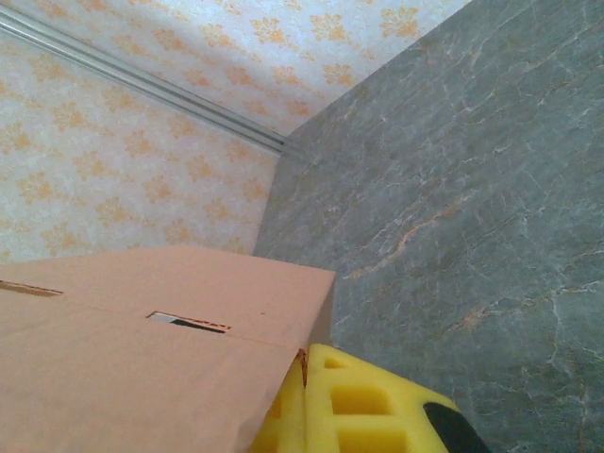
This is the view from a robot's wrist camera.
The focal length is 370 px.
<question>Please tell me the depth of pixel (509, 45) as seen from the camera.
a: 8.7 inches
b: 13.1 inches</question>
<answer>b</answer>
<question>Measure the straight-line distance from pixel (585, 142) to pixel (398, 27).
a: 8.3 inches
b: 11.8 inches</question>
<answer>b</answer>
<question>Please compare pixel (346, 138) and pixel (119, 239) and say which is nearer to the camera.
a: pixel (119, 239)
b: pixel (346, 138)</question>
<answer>b</answer>
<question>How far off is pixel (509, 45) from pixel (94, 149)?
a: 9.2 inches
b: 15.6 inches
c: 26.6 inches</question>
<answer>c</answer>
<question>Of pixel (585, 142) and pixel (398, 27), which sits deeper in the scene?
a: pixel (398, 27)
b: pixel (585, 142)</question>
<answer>a</answer>
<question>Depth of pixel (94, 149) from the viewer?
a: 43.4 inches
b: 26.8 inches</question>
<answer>b</answer>
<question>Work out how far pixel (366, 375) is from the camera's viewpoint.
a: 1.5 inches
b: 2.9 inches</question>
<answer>b</answer>
